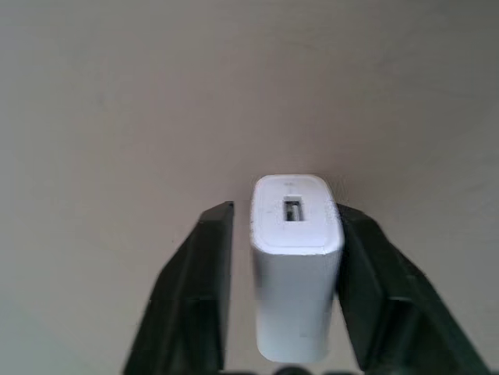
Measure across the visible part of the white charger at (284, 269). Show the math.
Real size ≈ 2.2 cm
Endpoints: (254, 269), (337, 269)
Size in the image = 337 − 254 = 83 px
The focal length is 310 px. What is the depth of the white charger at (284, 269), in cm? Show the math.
Distance from the camera = focal length × real size ÷ size in the image = 310 × 2.2 ÷ 83 = 8.2 cm
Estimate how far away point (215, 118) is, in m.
0.103
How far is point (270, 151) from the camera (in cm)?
10.5
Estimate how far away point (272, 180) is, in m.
0.105
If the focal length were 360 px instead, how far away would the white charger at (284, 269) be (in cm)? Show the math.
Distance from the camera = focal length × real size ÷ size in the image = 360 × 2.2 ÷ 83 = 9.5 cm
